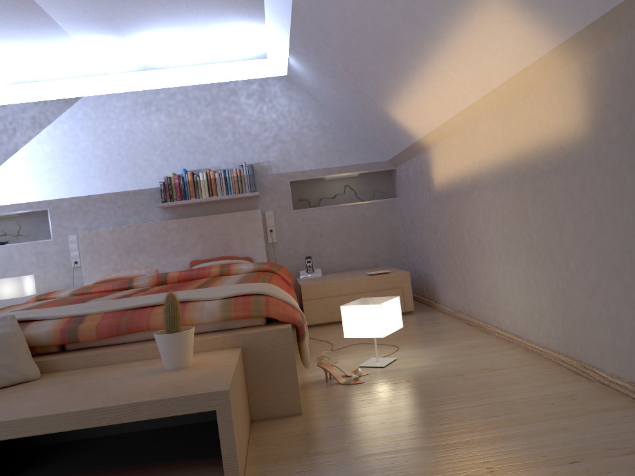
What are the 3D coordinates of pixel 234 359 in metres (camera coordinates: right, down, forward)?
(-0.30, 0.44, 2.06)

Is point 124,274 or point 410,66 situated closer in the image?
point 410,66

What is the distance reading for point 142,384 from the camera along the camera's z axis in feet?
6.03

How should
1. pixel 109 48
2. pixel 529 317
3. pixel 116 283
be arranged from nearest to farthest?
pixel 529 317 → pixel 116 283 → pixel 109 48

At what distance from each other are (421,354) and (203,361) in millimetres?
1402

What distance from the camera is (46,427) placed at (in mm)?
1610

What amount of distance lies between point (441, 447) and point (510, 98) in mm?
1715

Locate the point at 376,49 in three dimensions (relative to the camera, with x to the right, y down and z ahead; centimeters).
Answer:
(34, -111, 337)

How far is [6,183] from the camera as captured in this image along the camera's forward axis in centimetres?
514

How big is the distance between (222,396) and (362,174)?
4.24 m

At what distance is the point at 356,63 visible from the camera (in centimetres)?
380

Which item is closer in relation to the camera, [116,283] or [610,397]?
[610,397]

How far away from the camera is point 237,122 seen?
529cm

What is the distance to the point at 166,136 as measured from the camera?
525 centimetres

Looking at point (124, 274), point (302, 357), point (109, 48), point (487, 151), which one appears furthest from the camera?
point (124, 274)

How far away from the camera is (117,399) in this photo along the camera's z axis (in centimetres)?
169

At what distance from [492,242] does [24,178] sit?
415 cm

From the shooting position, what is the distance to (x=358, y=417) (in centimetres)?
219

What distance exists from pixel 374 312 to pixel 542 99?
4.08 ft

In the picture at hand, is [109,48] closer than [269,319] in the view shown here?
No

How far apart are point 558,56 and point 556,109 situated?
233 mm

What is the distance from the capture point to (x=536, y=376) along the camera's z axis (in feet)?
8.00

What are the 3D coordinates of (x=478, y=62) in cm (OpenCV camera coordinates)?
(75, -82, 267)
